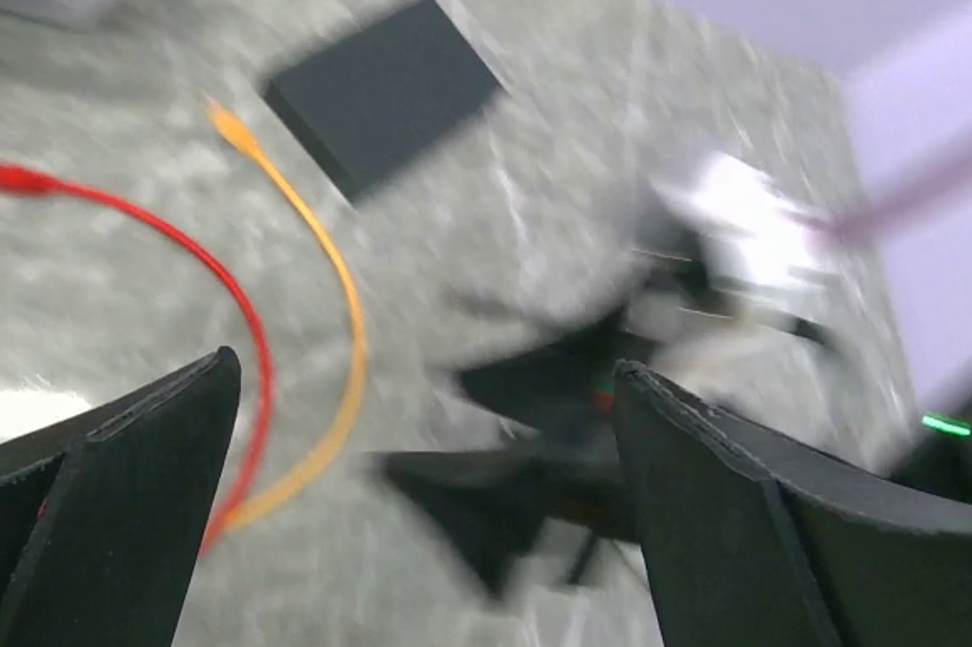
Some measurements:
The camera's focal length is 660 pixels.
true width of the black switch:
3.8 inches.
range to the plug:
16.2 inches.
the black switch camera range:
17.6 inches.
